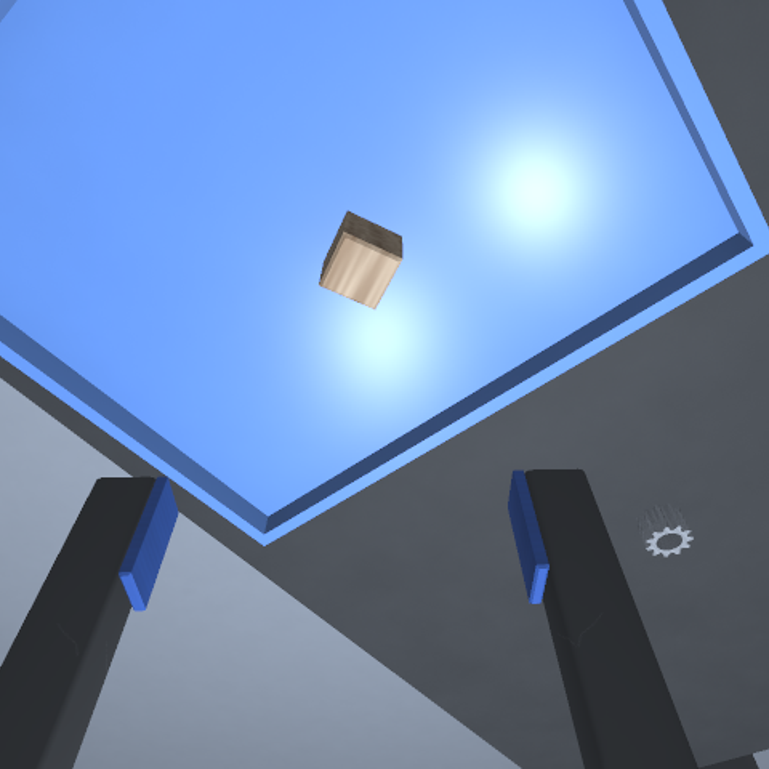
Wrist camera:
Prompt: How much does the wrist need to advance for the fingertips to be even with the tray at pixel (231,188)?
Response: Close to 165 millimeters.

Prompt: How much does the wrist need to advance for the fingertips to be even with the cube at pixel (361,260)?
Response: Close to 138 millimeters.

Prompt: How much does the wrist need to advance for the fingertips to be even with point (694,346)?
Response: Close to 164 millimeters.

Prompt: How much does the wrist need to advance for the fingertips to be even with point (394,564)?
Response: Close to 166 millimeters.

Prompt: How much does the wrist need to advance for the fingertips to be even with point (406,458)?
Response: Close to 149 millimeters.

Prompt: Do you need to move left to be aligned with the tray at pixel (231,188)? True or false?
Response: true

